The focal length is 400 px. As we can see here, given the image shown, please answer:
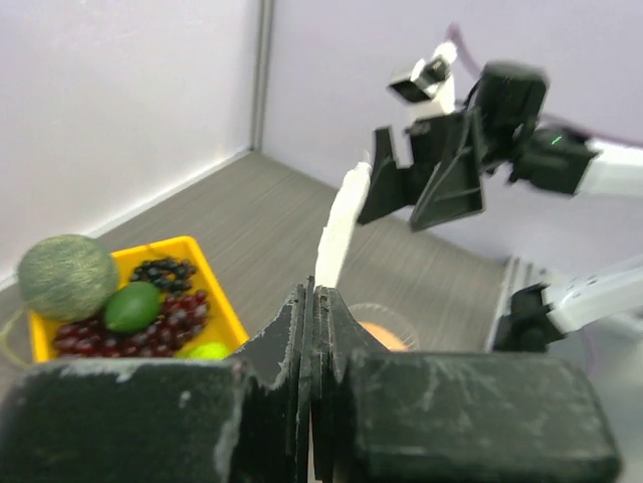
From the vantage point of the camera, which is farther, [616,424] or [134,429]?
[616,424]

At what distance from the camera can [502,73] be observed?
399 millimetres

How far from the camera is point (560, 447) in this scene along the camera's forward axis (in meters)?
0.030

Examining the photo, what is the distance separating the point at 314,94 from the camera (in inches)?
37.00

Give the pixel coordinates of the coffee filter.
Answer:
[342, 229]

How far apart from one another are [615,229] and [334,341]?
905mm

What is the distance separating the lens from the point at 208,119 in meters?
0.902

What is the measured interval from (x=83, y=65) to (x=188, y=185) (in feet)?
1.100

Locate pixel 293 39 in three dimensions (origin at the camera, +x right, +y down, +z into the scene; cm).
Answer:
(-6.5, -46.6, 89.7)

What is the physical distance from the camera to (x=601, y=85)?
25.99 inches

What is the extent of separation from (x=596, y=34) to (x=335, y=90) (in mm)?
498

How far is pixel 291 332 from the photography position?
9.4 cm

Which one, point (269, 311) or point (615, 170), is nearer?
point (615, 170)

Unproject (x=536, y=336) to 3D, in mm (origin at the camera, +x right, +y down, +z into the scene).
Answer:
(316, 137, 578)

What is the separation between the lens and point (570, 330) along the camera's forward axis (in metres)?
0.561

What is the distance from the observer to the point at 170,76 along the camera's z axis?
0.756 metres

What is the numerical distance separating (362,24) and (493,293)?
615 mm

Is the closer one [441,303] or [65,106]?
[65,106]
